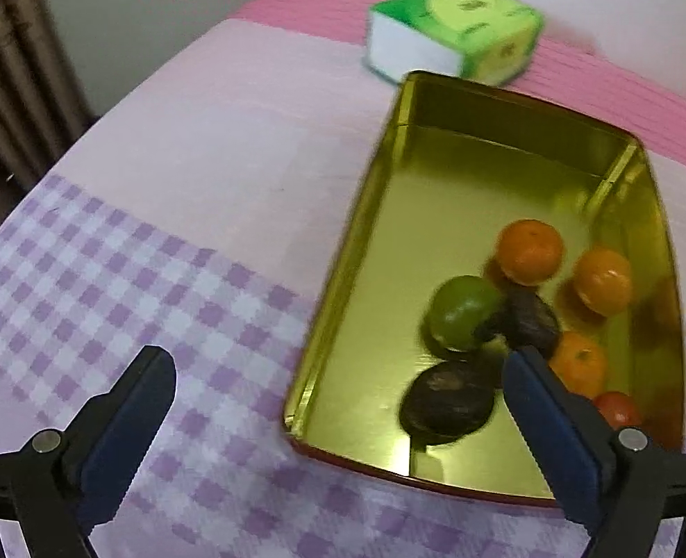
What distance is the purple checked cloth at [134, 273] from the camera at? Use a full sentence.
From the viewpoint of this photo, the purple checked cloth at [134, 273] is 23.1 centimetres away.
Could you check which is nearer to the camera, pixel [262, 432] or the green tissue pack at [453, 33]? Use a full sentence.
Of the green tissue pack at [453, 33] and pixel [262, 432], the one nearer the lens is pixel [262, 432].
Camera distance of the green fruit at [462, 322]? Use a full sentence.
The z-distance from the camera to the green fruit at [462, 322] is 19.1 centimetres.
Depth reading at the tin at [481, 190]? Use a full sentence.
The distance from the camera to the tin at [481, 190] is 26.6 centimetres.
